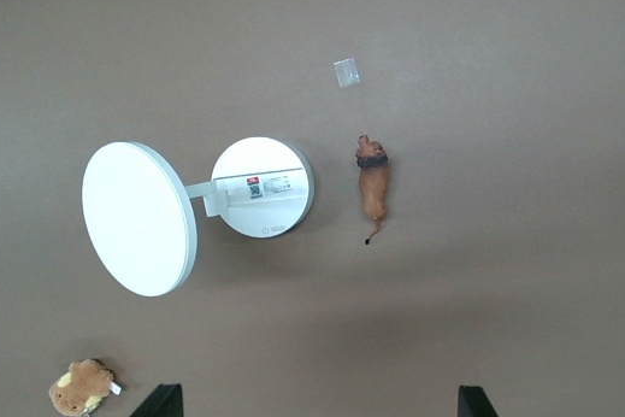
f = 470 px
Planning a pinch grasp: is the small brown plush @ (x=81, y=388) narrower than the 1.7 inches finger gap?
No.
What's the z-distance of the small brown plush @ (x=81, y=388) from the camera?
Approx. 60.8 centimeters.
